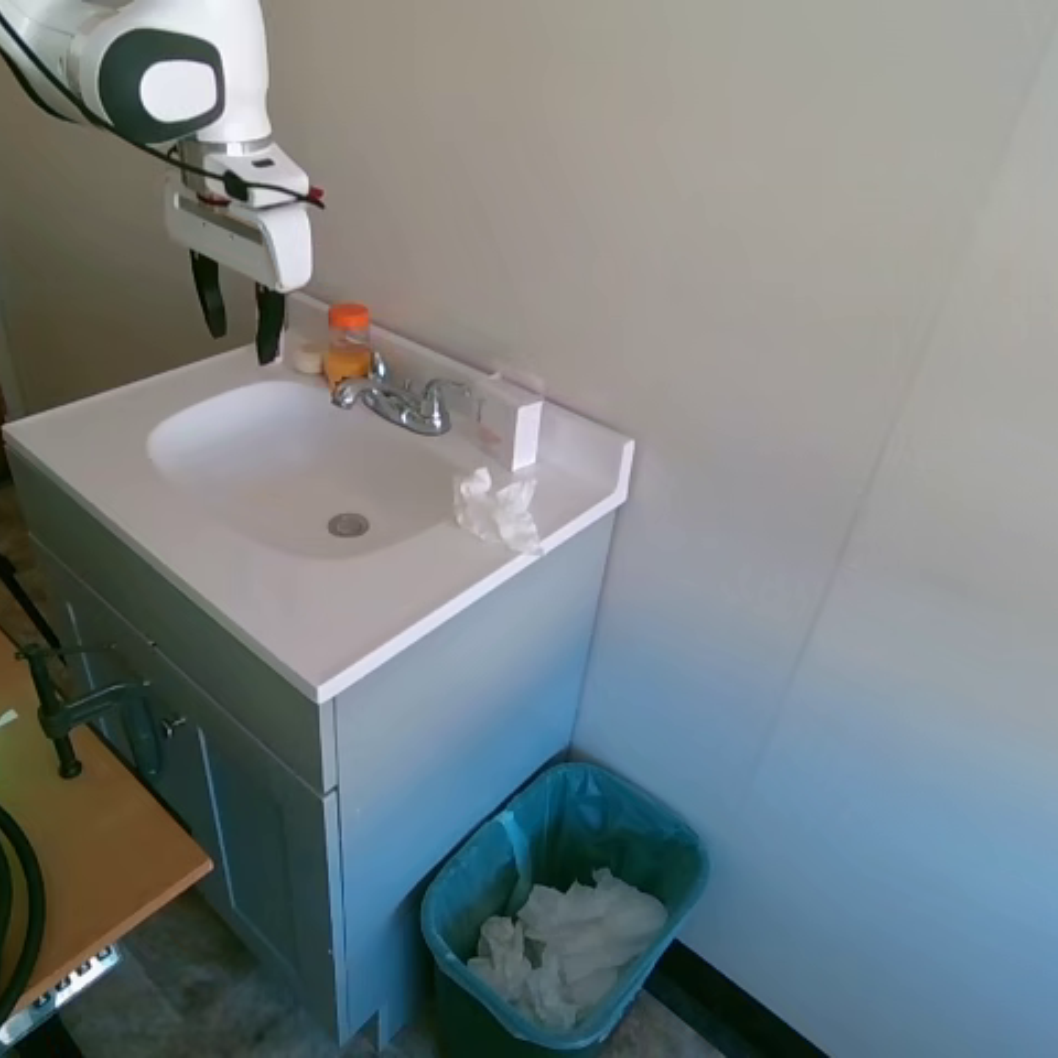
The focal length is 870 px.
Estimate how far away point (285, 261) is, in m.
0.806
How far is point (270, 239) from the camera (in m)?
0.792
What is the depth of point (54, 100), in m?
0.739
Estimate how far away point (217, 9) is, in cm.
71.4
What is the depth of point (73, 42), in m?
0.691
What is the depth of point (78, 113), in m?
0.730
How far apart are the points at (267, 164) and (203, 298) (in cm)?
19.4
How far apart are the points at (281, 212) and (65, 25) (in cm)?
21.8
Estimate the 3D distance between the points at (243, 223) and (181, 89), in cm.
14.0
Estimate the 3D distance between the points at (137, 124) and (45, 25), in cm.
12.0
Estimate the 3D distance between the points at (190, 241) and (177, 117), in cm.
19.2
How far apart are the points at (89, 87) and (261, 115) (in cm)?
15.6
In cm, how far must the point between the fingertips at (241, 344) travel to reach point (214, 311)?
4.7
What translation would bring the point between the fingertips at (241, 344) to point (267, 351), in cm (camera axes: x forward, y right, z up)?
-3.5, 3.5, -1.4
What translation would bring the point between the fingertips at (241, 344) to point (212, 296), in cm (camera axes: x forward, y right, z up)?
-0.9, -2.9, 5.0
